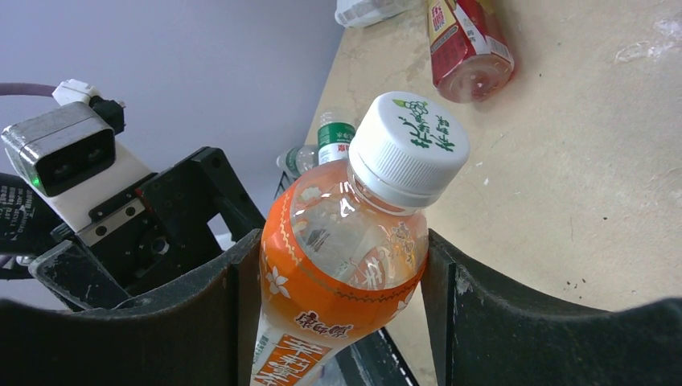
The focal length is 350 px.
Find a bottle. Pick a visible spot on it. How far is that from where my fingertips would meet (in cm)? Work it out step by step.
Where the fingertips would meet: pixel (343, 234), depth ≈ 15.0 cm
Bottle: pixel (344, 240), depth ≈ 10.7 cm
Forward = object depth − fingertip depth = 10.7 − 15.0 = -4.3 cm
Right of the fingertips ≈ 0.1 cm
Down from the fingertips ≈ -0.3 cm
Distance = √(forward² + right² + down²) = √((-4.3)² + 0.1² + (-0.3)²) = 4.3 cm
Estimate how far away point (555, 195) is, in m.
0.291
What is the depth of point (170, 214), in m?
0.235
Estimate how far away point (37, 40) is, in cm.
53.4
